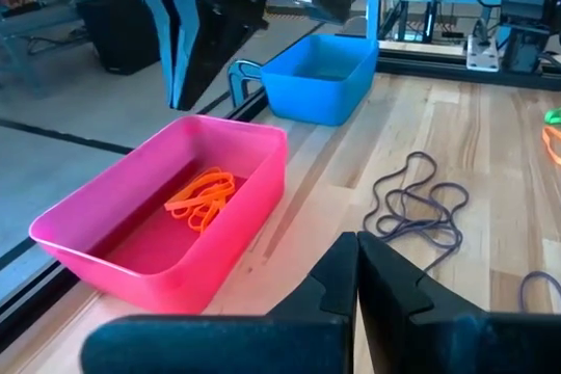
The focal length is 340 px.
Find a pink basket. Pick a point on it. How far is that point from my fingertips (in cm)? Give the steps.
Where the fingertips would meet: pixel (359, 249), depth: about 11.0 cm
Pink basket: pixel (133, 250), depth: about 29.6 cm
Forward = object depth - fingertip depth = 29.6 - 11.0 = 18.6 cm
Right of the fingertips: about -18.3 cm
Down from the fingertips: about 3.5 cm
Distance = sqrt(forward^2 + right^2 + down^2) = sqrt(18.6^2 + (-18.3)^2 + 3.5^2) = 26.3 cm
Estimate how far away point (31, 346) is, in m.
0.23
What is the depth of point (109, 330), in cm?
3.5
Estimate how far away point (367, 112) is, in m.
0.49
